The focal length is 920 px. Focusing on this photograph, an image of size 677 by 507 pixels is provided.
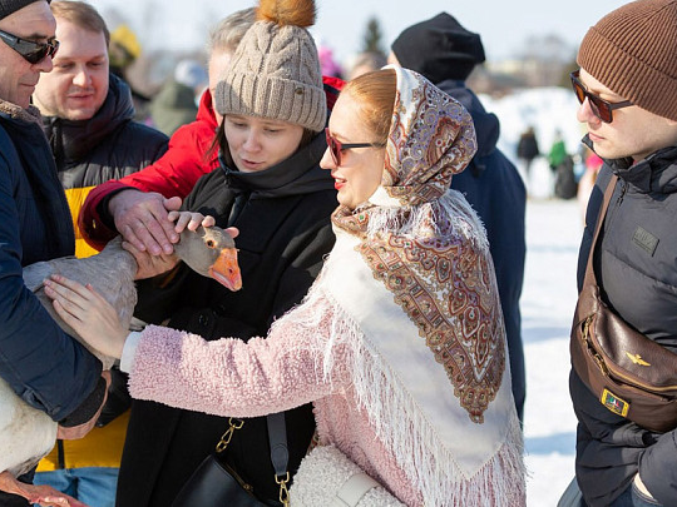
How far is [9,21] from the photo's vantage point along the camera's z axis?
2270mm

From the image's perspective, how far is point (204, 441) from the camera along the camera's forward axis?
2691mm

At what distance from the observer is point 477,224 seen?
2.51m

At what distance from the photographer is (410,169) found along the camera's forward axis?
91.2 inches

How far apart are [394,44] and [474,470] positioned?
3154 mm

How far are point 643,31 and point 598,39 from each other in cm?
11

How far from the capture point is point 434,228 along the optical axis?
92.7 inches

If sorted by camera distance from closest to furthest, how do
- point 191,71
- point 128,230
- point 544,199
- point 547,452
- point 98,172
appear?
1. point 128,230
2. point 98,172
3. point 547,452
4. point 191,71
5. point 544,199

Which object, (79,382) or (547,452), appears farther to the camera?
(547,452)

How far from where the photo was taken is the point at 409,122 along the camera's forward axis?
7.51 ft

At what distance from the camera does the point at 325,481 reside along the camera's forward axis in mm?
2412

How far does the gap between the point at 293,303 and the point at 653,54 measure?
1165 mm

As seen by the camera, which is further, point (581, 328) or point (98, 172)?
point (98, 172)

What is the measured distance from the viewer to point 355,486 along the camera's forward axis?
239cm

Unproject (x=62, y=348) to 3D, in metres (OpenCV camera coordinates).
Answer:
(-0.66, 0.23, 2.19)

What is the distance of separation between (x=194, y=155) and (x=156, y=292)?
589 millimetres

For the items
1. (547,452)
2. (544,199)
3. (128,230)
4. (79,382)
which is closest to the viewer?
(79,382)

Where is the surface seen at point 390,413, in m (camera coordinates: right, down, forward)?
(0.13, 0.41, 2.32)

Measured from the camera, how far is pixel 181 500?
2606 mm

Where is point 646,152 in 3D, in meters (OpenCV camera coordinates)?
(0.81, -0.27, 2.43)

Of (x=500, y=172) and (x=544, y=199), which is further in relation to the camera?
(x=544, y=199)

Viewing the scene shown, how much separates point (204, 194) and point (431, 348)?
1003 millimetres

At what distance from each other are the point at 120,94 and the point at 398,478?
2157 mm
